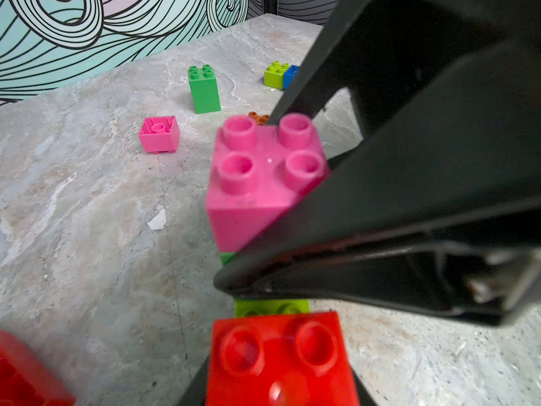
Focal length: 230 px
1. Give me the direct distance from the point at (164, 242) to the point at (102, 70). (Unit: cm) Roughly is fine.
~40 centimetres.
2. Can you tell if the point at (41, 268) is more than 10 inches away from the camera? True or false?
False.
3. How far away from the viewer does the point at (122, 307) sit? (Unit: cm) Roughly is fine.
~15 centimetres.
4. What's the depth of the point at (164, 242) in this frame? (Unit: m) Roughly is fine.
~0.18 metres.
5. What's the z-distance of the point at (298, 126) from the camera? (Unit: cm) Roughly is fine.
~7 centimetres.
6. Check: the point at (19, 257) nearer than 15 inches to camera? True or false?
True.
